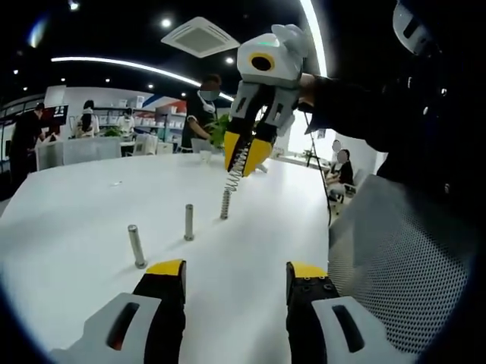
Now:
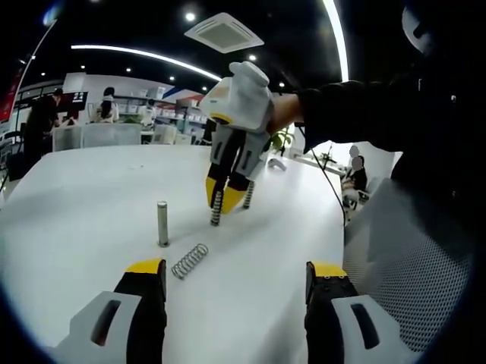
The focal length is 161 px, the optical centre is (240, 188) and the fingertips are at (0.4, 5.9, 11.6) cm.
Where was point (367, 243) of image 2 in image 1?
[353, 241]
